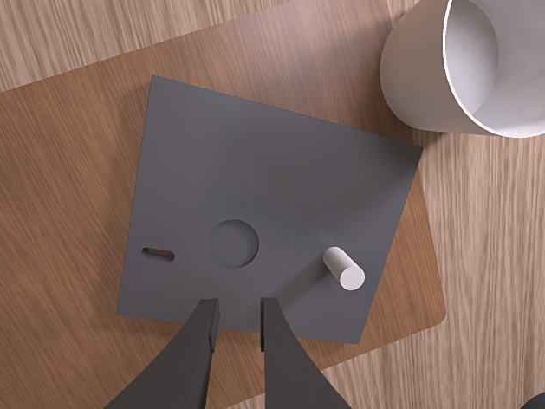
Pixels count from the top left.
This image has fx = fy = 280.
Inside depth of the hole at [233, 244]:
0.5 cm
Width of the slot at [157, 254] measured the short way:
0.9 cm
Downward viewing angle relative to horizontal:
75°
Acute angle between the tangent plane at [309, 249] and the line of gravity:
90°
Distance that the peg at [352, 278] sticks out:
3.8 cm
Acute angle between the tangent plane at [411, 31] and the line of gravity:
6°
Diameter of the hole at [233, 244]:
4.2 cm
